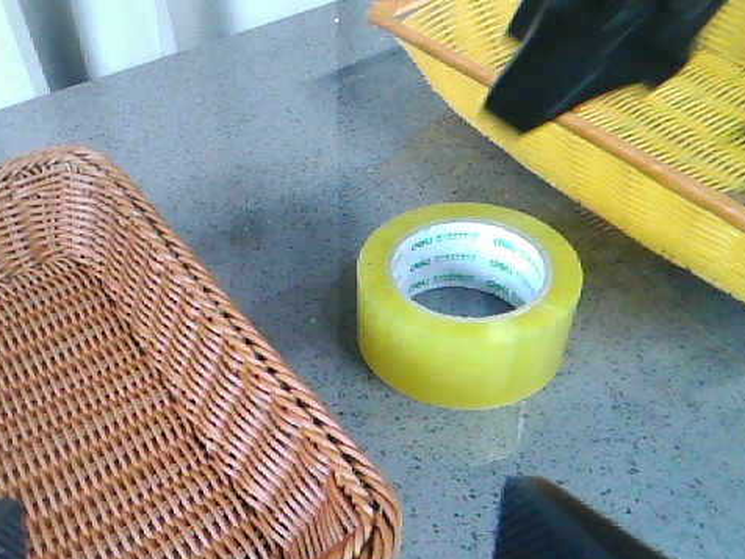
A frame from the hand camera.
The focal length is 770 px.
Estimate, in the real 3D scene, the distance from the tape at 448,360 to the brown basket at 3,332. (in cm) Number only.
24.2
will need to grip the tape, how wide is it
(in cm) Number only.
10.2
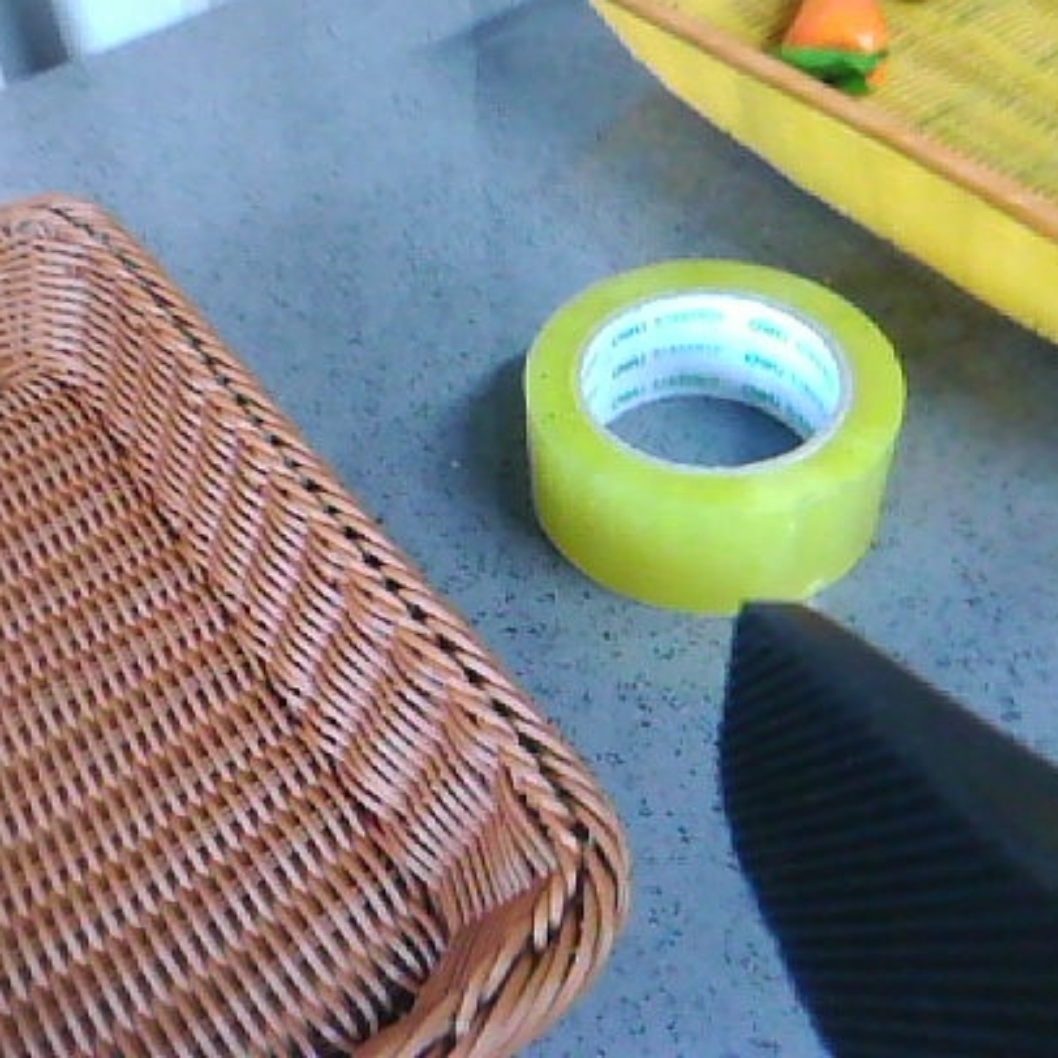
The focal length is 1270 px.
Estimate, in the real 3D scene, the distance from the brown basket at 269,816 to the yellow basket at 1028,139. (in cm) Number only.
38.7
